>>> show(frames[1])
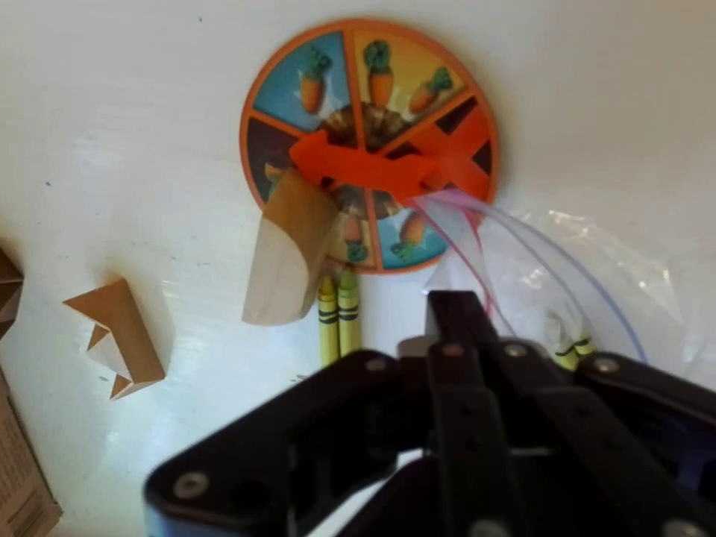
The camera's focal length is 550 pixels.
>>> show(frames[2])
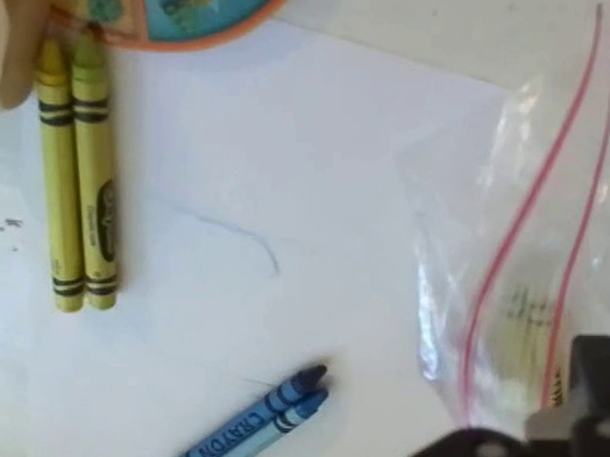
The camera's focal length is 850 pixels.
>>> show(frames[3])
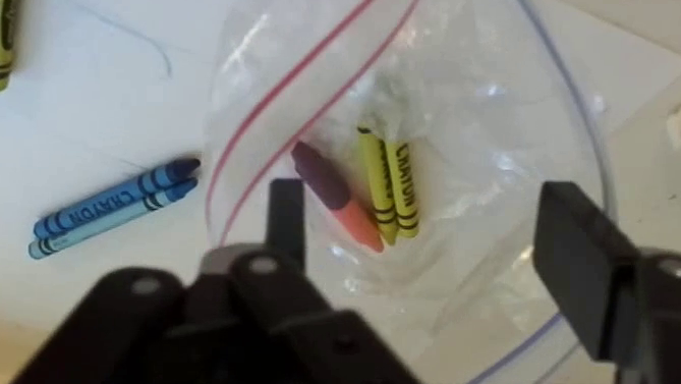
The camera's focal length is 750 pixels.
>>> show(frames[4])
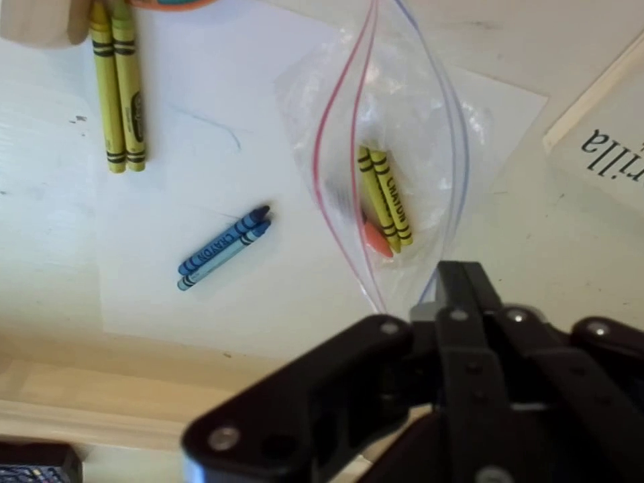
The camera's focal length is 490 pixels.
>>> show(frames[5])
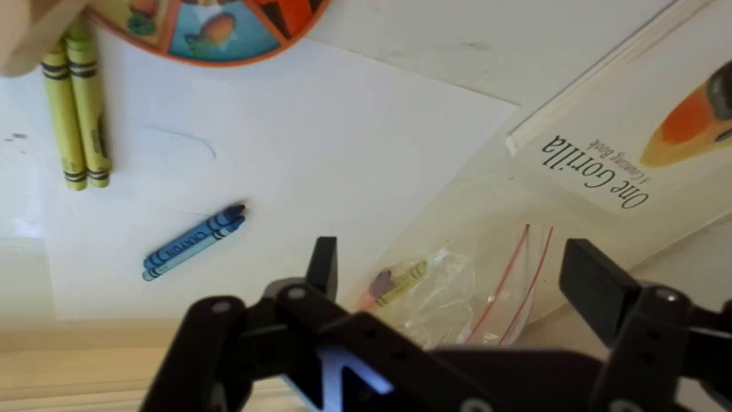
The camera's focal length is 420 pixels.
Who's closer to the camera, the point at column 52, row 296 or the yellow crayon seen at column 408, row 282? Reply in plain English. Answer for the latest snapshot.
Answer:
Between the point at column 52, row 296 and the yellow crayon seen at column 408, row 282, the one that comes first in depth is the point at column 52, row 296.
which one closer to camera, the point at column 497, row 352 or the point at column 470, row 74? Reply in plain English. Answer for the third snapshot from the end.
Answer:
The nearer to the camera, of the point at column 497, row 352 and the point at column 470, row 74, is the point at column 470, row 74.
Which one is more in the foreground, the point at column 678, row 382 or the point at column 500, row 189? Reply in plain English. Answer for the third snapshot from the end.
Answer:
Comparing how far the point at column 678, row 382 and the point at column 500, row 189 are from the camera, the nearer is the point at column 678, row 382.
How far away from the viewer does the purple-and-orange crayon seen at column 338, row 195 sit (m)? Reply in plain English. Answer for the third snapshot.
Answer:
Seen from the camera, the purple-and-orange crayon seen at column 338, row 195 lies at a depth of 0.274 m.
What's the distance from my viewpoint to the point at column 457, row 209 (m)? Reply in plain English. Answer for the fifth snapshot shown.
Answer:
In camera coordinates, the point at column 457, row 209 has a depth of 0.297 m.
